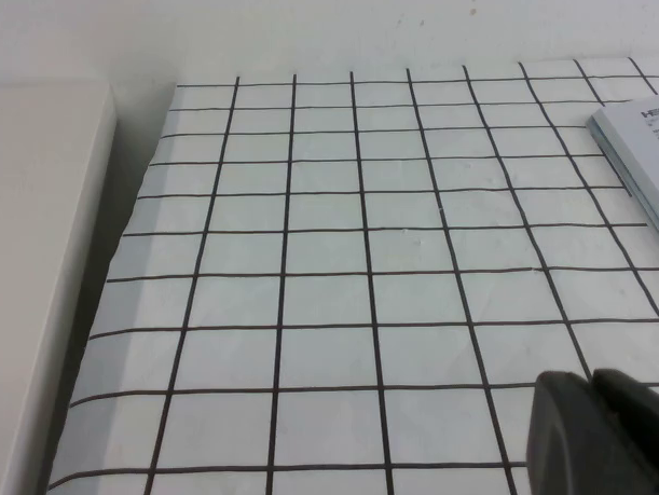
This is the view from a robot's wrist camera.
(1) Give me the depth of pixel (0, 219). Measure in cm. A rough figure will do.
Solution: 41 centimetres
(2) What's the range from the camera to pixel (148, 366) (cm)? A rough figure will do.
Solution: 31 centimetres
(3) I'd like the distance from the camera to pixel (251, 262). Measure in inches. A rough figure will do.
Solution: 14 inches
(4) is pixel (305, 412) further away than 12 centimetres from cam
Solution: yes
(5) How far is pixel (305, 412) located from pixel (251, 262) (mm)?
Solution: 109 millimetres
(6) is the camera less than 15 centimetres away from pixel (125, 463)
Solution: no
